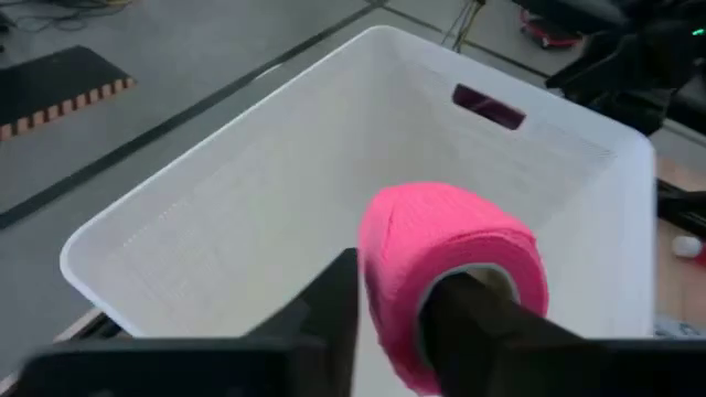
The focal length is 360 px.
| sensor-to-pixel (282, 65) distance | 2.209 meters. |
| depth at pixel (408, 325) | 0.087 meters. |
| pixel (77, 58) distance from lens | 1.916 meters. |
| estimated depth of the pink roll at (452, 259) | 0.083 meters. |
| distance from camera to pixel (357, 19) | 2.628 meters. |
